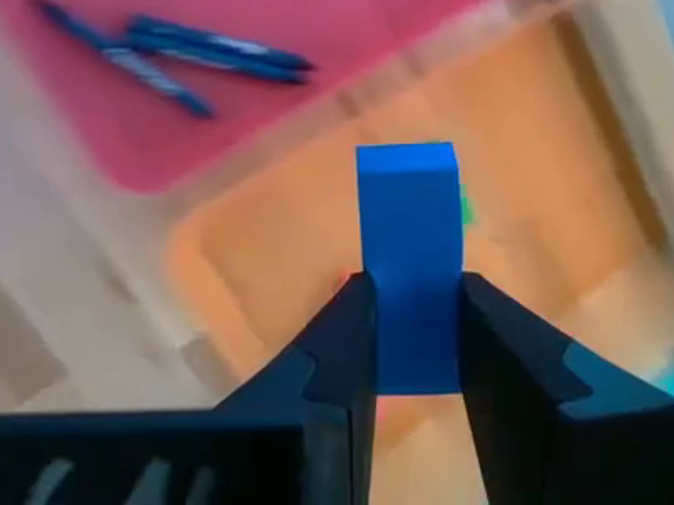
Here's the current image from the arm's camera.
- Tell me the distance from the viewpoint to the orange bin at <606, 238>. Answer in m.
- That's 0.345 meters.
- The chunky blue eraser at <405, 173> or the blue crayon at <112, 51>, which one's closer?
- That's the chunky blue eraser.
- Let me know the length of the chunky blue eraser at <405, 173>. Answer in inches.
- About 1.9 inches, I think.
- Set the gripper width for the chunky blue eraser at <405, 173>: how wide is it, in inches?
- That'd be about 0.7 inches.
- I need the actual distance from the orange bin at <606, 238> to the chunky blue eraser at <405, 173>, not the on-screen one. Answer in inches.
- Around 11.3 inches.
